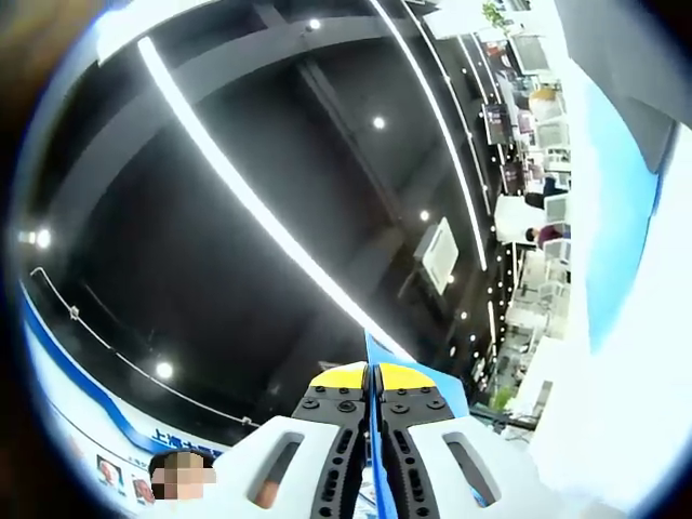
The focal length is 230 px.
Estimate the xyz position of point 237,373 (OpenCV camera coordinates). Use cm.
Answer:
(-149.4, 126.9, 207.7)

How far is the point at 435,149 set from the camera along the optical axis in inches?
152.37

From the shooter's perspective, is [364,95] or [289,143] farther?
[364,95]

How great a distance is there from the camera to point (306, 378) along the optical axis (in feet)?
8.856

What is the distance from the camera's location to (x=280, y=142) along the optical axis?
82.98 inches

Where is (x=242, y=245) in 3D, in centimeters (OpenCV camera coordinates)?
(-126.2, -17.0, 205.5)

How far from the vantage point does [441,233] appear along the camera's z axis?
3.845 metres

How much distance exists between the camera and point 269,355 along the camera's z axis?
7.706 feet

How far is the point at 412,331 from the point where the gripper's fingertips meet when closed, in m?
4.095

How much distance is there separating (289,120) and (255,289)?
1915mm

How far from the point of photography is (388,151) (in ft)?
10.256

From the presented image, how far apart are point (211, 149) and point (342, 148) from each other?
176.3 centimetres

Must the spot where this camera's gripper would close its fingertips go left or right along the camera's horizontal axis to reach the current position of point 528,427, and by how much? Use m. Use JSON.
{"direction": "right", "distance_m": 0.613}

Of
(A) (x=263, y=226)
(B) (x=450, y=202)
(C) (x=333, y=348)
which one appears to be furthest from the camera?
(B) (x=450, y=202)

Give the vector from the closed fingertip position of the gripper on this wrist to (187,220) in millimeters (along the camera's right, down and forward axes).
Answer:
(-1696, -456, 1487)

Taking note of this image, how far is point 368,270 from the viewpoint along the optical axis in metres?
3.131

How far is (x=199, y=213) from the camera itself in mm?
1693

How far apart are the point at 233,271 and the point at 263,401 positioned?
1.701 metres

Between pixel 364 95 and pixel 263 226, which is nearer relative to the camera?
pixel 263 226

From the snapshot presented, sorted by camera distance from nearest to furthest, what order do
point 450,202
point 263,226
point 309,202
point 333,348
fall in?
point 263,226 < point 309,202 < point 333,348 < point 450,202

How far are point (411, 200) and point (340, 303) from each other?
214.3 centimetres

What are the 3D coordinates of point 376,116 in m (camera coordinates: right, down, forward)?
(0.134, -2.180, 2.891)

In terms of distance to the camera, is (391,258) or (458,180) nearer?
(391,258)

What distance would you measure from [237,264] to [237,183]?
0.964m

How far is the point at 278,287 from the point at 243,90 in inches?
89.58

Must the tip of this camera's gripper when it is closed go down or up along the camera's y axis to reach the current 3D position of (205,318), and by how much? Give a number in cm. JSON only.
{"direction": "down", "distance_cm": 50.7}

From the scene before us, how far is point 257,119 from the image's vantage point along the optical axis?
1.871 m
